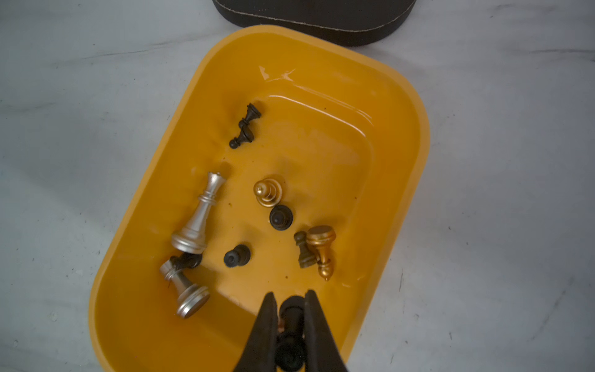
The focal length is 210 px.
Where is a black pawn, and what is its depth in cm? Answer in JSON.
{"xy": [236, 257], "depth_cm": 16.4}
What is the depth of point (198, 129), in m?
0.163
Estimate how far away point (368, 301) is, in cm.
11.9
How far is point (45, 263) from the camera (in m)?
0.216
